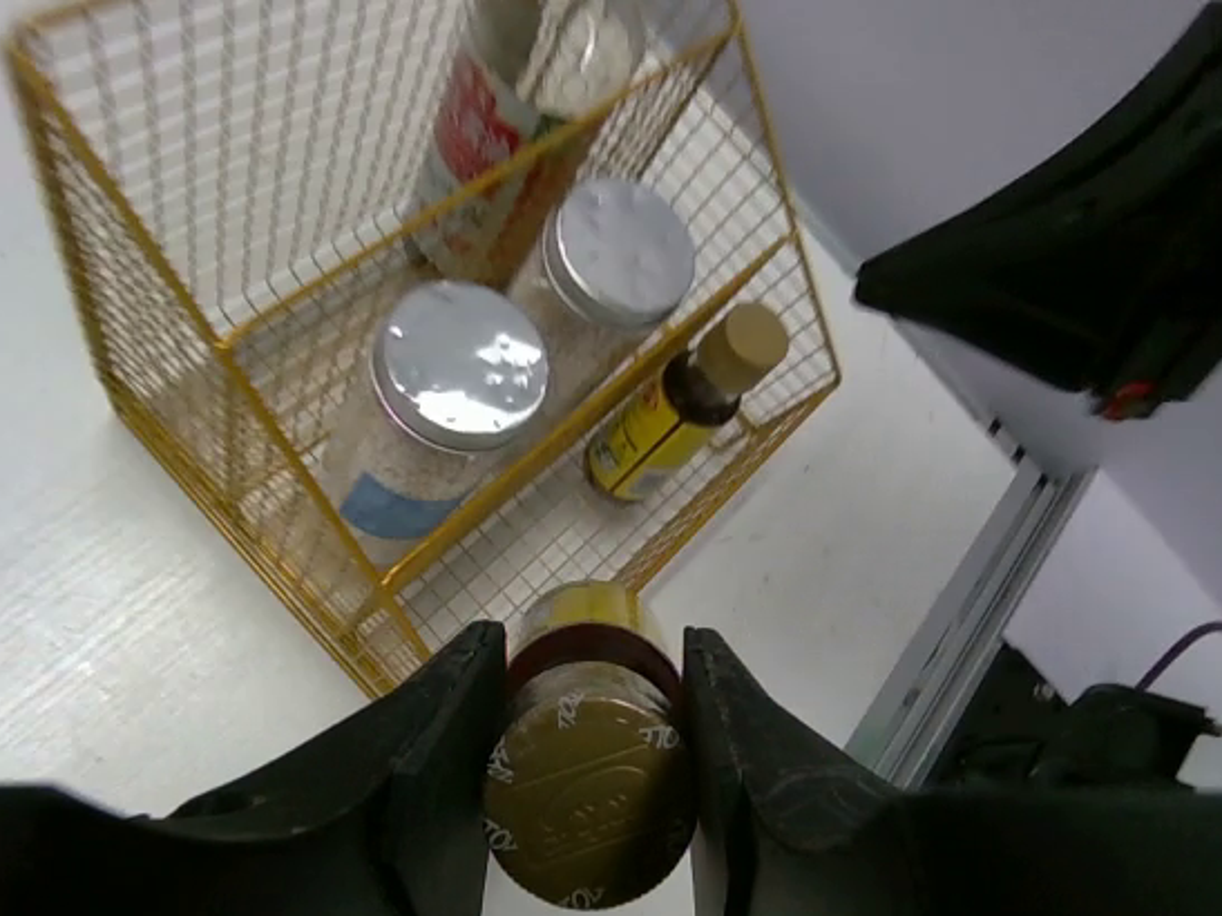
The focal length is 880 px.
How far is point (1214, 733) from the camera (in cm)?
43.7
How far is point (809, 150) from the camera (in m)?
0.65
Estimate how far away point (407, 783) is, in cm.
8.4
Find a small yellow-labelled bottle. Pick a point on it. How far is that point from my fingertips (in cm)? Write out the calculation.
Where the fingertips would meet: at (594, 643), depth ~ 14.9 cm
Small yellow-labelled bottle: at (675, 414), depth ~ 37.3 cm
Ahead = object depth - fingertip depth = 37.3 - 14.9 = 22.4 cm
Right of the fingertips ~ 2.6 cm
Down from the fingertips ~ -7.2 cm
Straight-line distance = sqrt(ahead**2 + right**2 + down**2) = sqrt(22.4**2 + 2.6**2 + (-7.2)**2) = 23.7 cm
